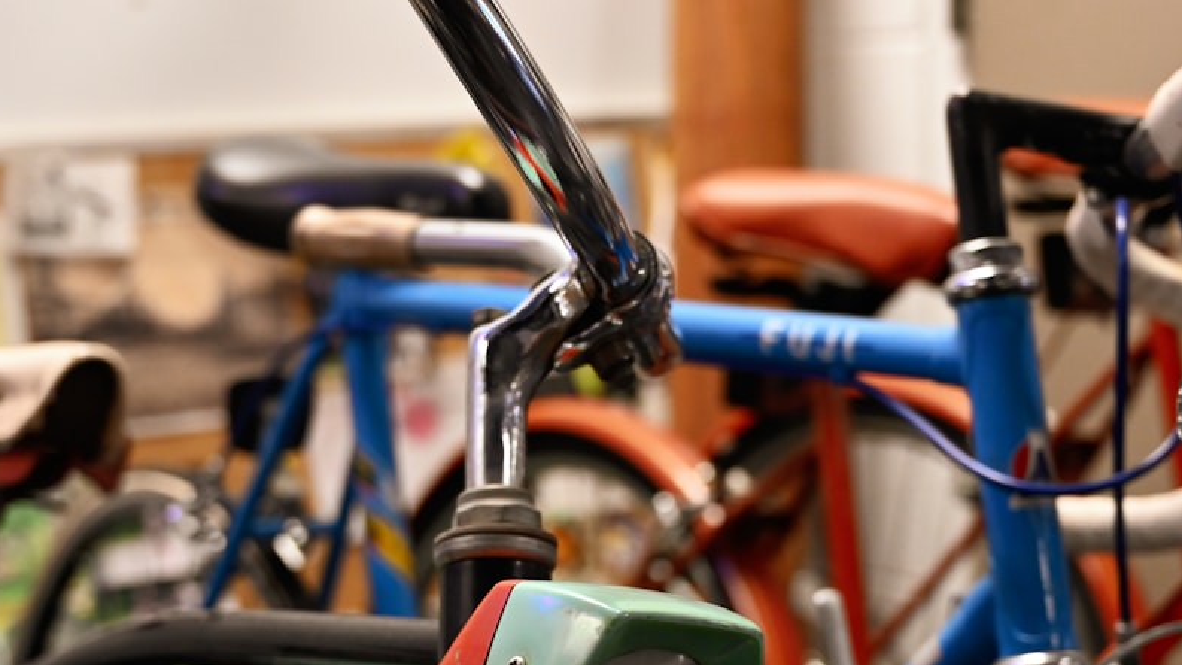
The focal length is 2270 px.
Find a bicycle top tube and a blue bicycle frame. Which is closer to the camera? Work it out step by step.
Bicycle top tube: pixel (692, 325), depth ~ 123.1 cm
Blue bicycle frame: pixel (455, 313), depth ~ 137.0 cm
Compare the depths: 123.1 < 137.0
Answer: bicycle top tube
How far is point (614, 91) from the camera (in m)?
2.05
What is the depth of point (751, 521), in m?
1.63
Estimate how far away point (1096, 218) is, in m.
1.05
